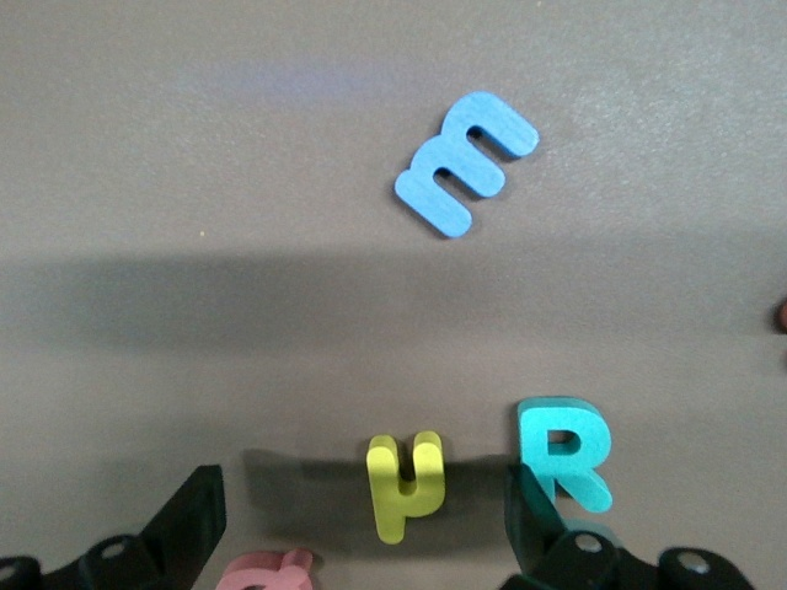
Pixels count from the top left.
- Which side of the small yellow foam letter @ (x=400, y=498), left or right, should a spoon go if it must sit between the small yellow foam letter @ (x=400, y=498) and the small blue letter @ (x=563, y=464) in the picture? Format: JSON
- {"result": "right"}
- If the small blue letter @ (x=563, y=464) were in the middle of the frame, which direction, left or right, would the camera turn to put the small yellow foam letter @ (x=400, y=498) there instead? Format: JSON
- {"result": "left"}
